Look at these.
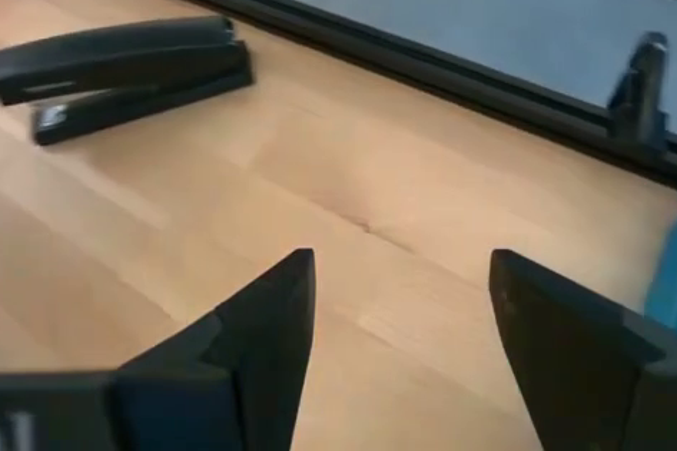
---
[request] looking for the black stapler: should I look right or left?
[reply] left
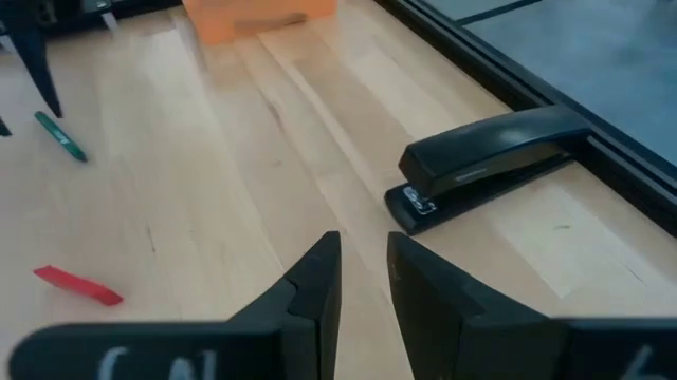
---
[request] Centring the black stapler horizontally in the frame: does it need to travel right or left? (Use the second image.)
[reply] left
